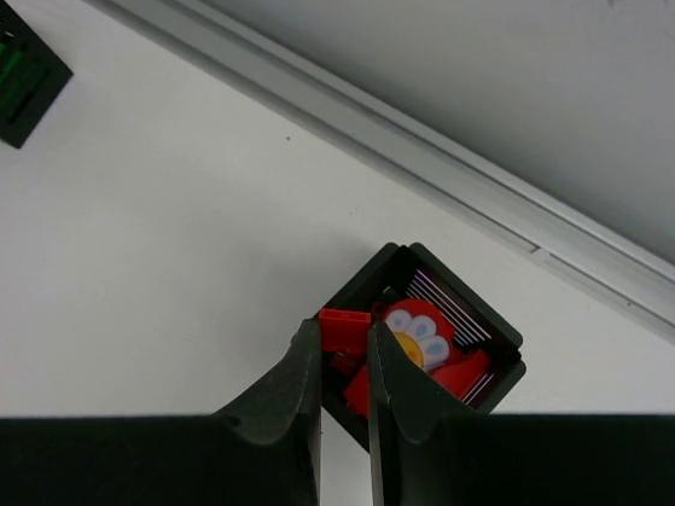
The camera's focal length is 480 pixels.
Which one is closer up, pixel 239,454 or pixel 393,85?
=> Pixel 239,454
how far apart pixel 598,312 and pixel 11,70
Roughly is fine.
=> 44 cm
Give me the direct distance from pixel 407,205 to pixel 583,273. Roughly is fine.
=> 14 cm
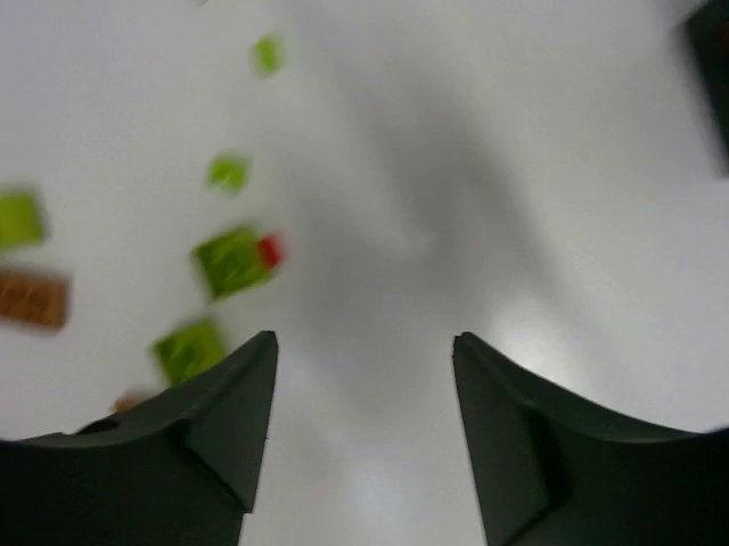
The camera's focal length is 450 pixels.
Which one is closer up, pixel 488,520 or pixel 592,262?
=> Pixel 488,520
how far apart pixel 498,207 and pixel 382,179
Roughly is fine.
=> 6 cm
Give me the direct distance from pixel 488,520 to pixel 592,262. Roughly is fine.
=> 15 cm
